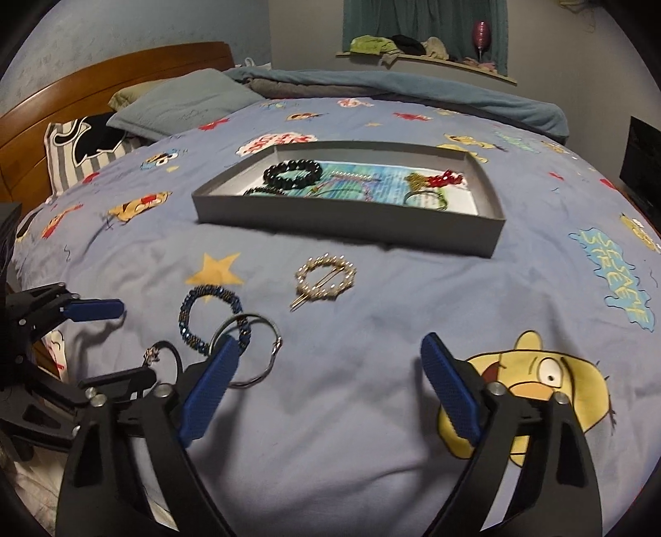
Between the point at (353, 436) and the point at (405, 259), the more distant from the lens is the point at (405, 259).
The point at (243, 291) and the point at (405, 259) are 118 millimetres apart.
The point at (134, 155) has a depth from the camera of 565 millimetres.
The camera sees the point at (256, 196) at a depth of 206 millimetres.
Between the point at (243, 291) and the point at (361, 56), the greater distance from the camera belongs to the point at (361, 56).
Measured from the camera, the point at (455, 295) is 142 millimetres away.
